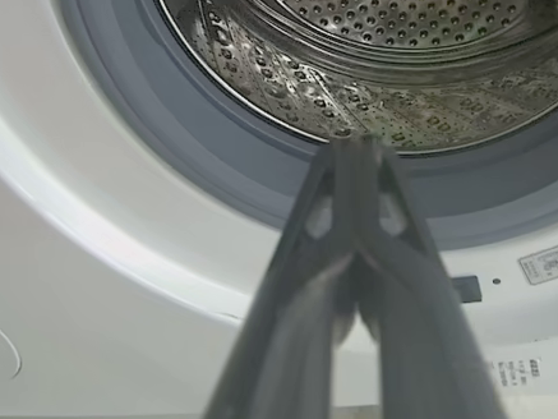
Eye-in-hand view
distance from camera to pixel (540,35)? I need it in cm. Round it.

The camera is 67 centimetres from pixel (540,35).

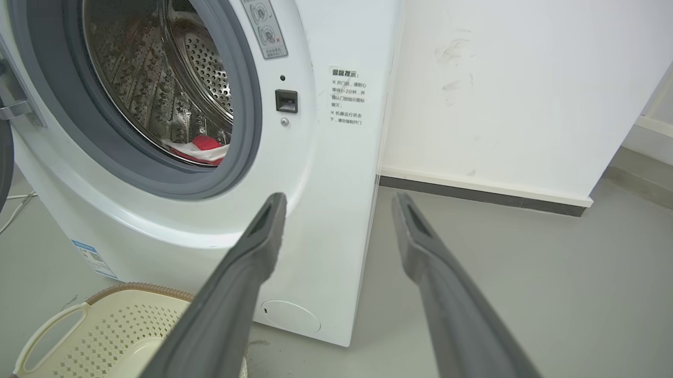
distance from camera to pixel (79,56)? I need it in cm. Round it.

The camera is 38 centimetres from pixel (79,56).

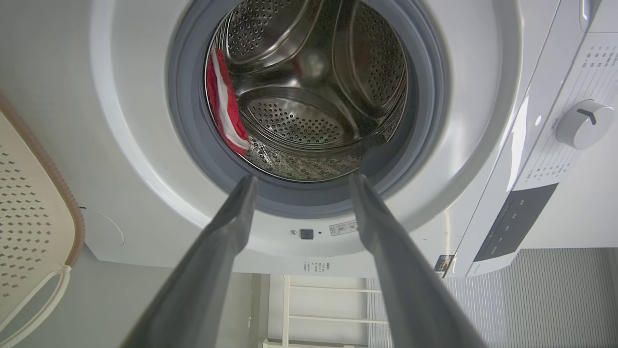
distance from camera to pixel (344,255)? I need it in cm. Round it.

The camera is 41 centimetres from pixel (344,255).

